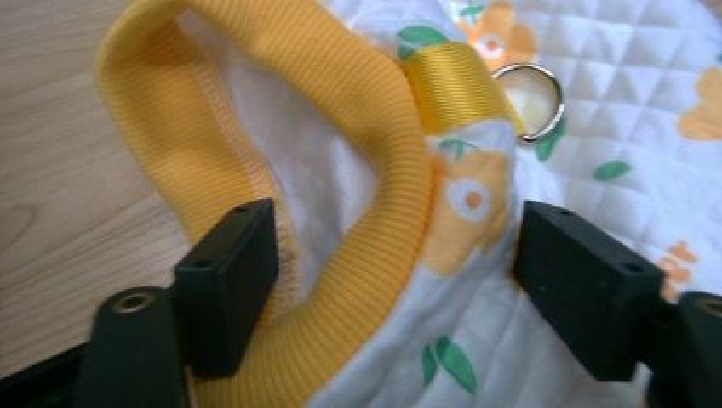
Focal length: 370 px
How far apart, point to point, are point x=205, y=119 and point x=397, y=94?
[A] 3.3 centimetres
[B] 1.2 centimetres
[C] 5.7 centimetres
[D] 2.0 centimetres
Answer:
C
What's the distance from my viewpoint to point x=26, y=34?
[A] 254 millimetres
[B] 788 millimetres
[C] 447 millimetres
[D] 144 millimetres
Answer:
D
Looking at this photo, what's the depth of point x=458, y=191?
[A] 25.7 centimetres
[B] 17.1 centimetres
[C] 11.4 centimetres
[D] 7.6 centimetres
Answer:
D
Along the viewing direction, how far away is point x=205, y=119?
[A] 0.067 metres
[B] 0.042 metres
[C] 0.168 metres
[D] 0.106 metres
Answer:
D
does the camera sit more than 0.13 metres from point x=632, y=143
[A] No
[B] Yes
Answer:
A
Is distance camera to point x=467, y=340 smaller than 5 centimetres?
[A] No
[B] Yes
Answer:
A
